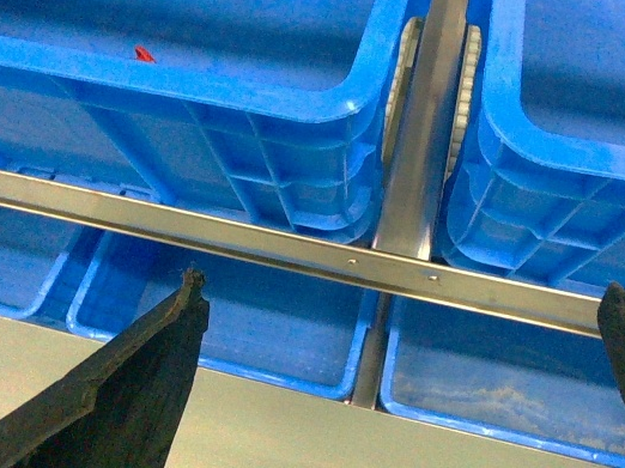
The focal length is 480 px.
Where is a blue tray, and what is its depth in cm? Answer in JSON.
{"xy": [284, 329], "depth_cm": 80.1}
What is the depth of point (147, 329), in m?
0.080
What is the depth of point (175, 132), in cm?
23.7
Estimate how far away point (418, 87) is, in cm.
38.0
